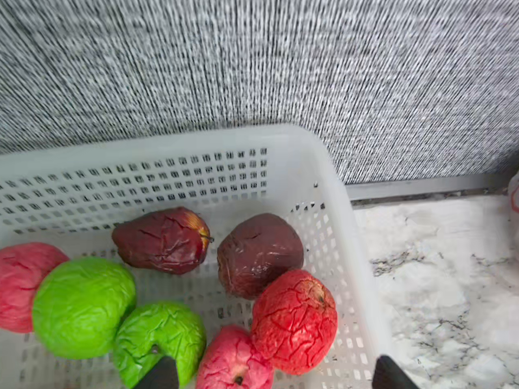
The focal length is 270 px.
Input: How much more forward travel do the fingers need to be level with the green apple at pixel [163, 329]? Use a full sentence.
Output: Projected onto the approach axis, the distance from the fingertips to the green apple at pixel [163, 329] comes to 3.2 in.
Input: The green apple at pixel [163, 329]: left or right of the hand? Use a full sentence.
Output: Relative to the gripper, the green apple at pixel [163, 329] is on the left.
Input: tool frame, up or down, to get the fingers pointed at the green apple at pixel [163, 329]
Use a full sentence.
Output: In gripper coordinates, pointing straight at the green apple at pixel [163, 329] requires the gripper to move down.
